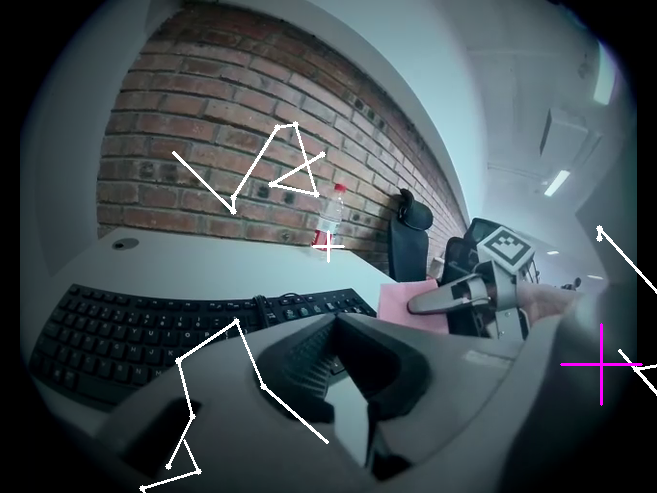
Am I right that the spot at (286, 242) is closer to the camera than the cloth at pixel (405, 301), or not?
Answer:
No.
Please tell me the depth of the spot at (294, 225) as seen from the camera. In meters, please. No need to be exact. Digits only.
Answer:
0.46
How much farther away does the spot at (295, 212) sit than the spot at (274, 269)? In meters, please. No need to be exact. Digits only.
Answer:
0.14
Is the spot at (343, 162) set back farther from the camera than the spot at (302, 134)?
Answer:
Yes.
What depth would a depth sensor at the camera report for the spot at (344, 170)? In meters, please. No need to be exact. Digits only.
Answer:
0.49
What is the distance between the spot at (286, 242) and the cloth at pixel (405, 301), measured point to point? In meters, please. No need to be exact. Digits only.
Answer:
0.39
